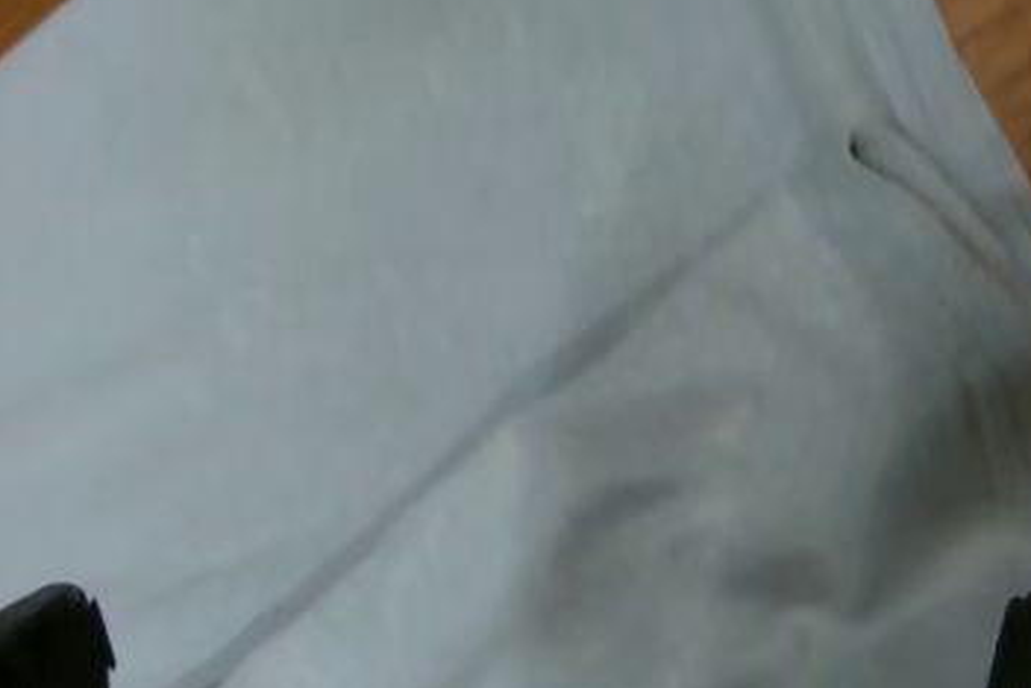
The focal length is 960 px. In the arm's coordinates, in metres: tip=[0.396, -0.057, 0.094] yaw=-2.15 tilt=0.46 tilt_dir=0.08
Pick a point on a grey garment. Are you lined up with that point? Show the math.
Grey garment: pixel (450, 310)
Where the gripper would land: (698, 432)
Gap right in the picture ~ -0.053 m
Gap up in the picture ~ 0.023 m
Picture right, in the arm's axes = (cos(yaw), sin(yaw)) = (cos(-2.15), sin(-2.15)) = (-0.547, -0.837)
Picture up, in the arm's axes = (-sin(yaw), cos(yaw)) = (0.837, -0.547)
Move = gap right * picture right + gap up * picture up = -0.053 * (-0.547, -0.837) + 0.023 * (0.837, -0.547) = (0.048, 0.032) m
Goal = tip + move = (0.396, -0.057) + (0.048, 0.032) = (0.444, -0.025) m
Distance to move = sqrt(0.048**2 + 0.032**2) = 0.058 m
Lined up (within 0.02 m)? 0.058 >= 0.02, so no
